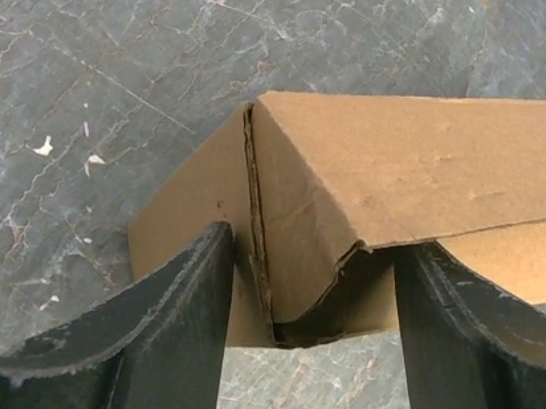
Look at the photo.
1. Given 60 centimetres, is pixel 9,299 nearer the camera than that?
Yes.
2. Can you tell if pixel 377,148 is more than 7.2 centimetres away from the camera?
Yes.
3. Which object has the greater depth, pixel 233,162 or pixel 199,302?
pixel 233,162
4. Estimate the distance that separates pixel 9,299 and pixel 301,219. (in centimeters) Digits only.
20.3
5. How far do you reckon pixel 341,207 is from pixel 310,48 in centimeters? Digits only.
27.7
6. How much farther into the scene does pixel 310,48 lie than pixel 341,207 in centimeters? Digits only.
25.7
